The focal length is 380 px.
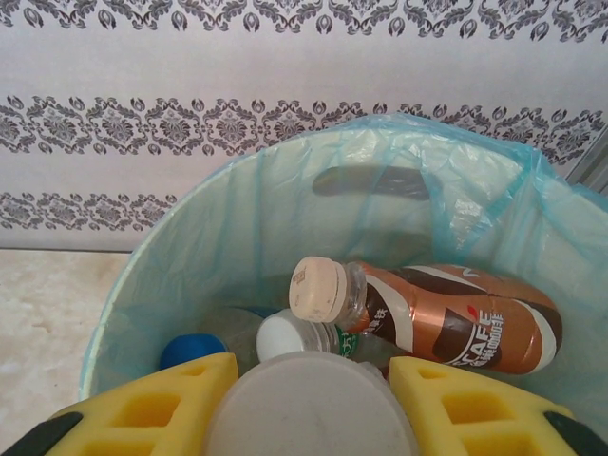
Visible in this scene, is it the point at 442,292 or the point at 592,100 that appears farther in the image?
the point at 592,100

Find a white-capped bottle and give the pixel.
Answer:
(295, 337)

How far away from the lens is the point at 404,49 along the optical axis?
32.1 centimetres

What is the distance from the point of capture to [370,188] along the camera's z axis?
263 mm

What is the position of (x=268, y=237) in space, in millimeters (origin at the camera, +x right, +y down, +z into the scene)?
(-25, 4, 264)

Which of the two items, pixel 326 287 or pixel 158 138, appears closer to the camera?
pixel 326 287

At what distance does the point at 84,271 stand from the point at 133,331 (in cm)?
40.5

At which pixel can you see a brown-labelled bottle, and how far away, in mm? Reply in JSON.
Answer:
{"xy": [456, 317], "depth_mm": 195}

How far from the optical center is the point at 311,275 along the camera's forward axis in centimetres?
19.6

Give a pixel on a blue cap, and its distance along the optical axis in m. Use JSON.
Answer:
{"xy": [190, 350], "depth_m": 0.195}

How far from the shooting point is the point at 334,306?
0.191 metres

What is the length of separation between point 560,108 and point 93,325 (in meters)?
0.576

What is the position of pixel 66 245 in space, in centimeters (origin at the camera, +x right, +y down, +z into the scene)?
(-34.5, 2.0, 53.7)

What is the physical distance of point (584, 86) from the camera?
0.344 meters

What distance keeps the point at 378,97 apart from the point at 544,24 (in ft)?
0.470

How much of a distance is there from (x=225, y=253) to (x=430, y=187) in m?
0.142

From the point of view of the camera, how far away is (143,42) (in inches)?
12.51

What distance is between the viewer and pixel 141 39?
31.6 centimetres

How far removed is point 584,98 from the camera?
353mm

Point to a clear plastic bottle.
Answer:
[309,408]

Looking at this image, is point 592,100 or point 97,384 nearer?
point 97,384
